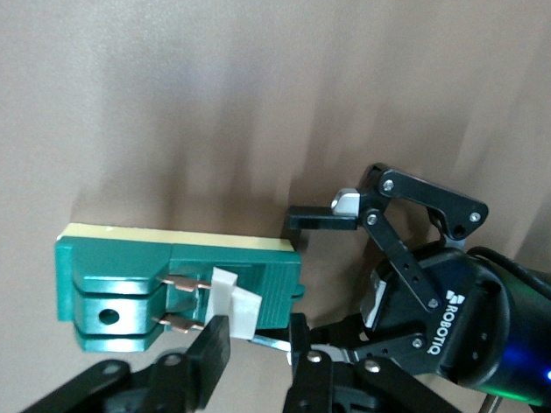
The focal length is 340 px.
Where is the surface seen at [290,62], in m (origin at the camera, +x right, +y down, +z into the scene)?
(0.007, -0.072, 0.168)

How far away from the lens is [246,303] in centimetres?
15.7

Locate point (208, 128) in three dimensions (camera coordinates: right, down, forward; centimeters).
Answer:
(-3.4, -4.0, 17.1)

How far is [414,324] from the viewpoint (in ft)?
0.601

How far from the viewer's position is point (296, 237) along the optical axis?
203mm

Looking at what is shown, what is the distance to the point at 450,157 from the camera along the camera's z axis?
206 millimetres

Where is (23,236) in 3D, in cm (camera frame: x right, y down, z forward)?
(-12.8, 1.5, 17.1)

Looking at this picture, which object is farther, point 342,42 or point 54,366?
point 54,366

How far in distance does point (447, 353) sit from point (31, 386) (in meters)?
0.243

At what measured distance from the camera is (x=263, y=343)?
0.199 meters

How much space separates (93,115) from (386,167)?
145 mm

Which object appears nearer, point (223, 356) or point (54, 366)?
point (223, 356)

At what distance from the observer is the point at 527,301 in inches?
6.44

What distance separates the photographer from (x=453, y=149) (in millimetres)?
205

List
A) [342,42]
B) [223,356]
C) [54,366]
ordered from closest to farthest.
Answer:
[223,356] < [342,42] < [54,366]

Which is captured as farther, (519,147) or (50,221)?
(519,147)

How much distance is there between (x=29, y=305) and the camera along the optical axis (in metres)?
0.184

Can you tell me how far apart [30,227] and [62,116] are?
0.195 feet

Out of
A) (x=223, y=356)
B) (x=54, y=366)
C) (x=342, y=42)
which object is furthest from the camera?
(x=54, y=366)

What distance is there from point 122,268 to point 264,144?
91mm

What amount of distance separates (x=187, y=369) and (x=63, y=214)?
11.2 cm

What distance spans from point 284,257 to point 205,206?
0.051 meters

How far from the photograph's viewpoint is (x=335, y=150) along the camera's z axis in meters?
0.189
